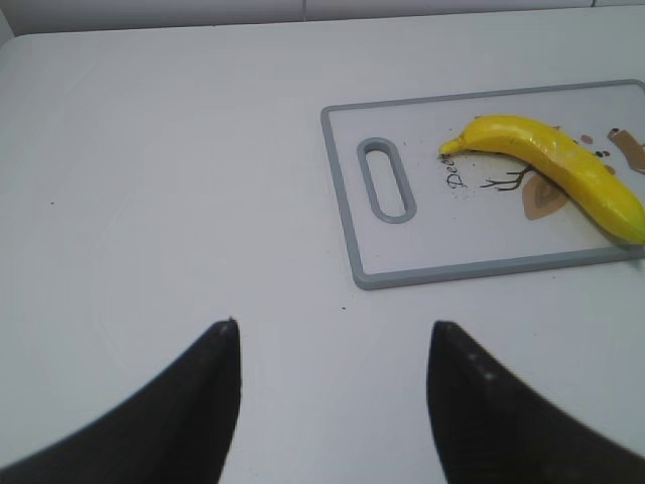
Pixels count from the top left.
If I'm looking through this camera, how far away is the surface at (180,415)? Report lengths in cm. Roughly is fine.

8

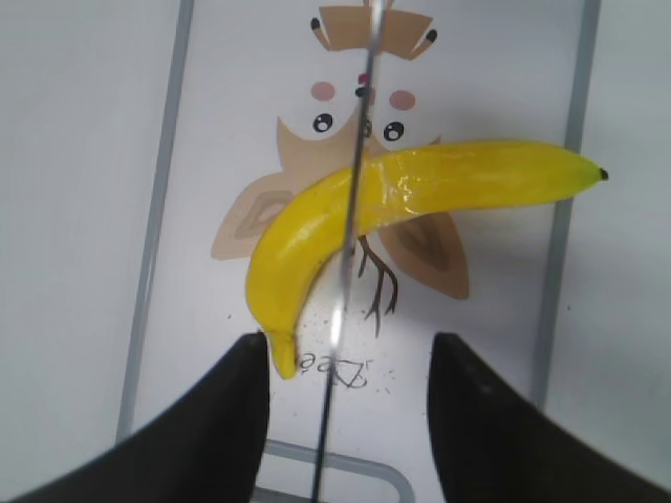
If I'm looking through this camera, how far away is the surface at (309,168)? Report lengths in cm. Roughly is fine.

28

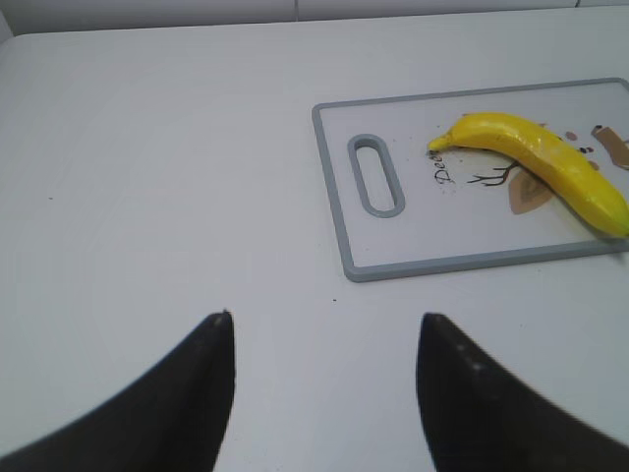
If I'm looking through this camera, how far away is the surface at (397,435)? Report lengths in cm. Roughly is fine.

32

